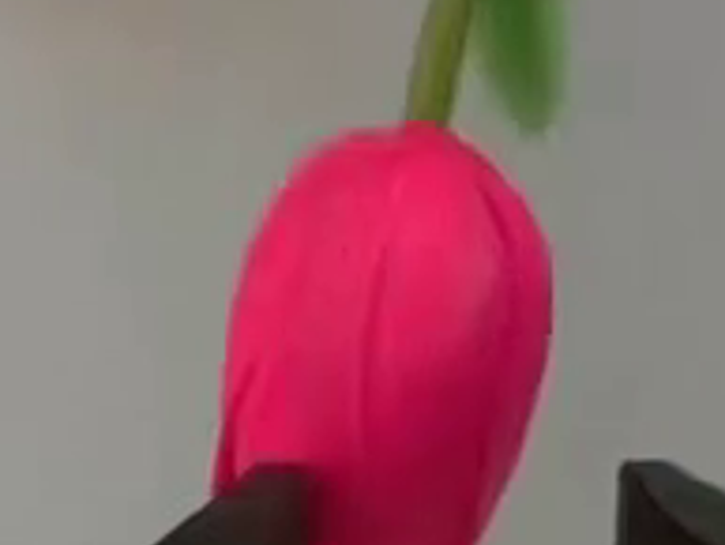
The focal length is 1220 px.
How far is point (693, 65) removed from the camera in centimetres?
28.4

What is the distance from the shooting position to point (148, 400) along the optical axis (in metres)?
0.266

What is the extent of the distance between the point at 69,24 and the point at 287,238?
179 millimetres

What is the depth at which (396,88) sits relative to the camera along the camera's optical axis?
282mm

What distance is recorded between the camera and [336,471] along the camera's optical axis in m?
0.117

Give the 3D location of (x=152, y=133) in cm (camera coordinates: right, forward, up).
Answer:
(-4.8, 27.8, 3.1)

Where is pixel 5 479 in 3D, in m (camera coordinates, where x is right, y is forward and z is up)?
(-0.078, 0.262, -0.045)

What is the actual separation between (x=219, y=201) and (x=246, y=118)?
2.0 cm

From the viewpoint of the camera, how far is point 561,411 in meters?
0.267

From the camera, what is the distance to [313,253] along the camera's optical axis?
120 millimetres

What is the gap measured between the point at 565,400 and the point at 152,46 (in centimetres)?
12.3

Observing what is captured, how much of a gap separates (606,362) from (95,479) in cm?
11.5

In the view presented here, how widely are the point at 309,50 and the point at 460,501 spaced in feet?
0.591

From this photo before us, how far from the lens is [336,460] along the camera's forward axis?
0.117 metres

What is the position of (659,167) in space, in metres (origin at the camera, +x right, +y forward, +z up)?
(0.067, 0.279, 0.024)

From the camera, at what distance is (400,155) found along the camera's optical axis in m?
0.122

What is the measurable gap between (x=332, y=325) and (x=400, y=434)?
0.040 feet

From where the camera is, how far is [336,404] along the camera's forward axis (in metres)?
0.116
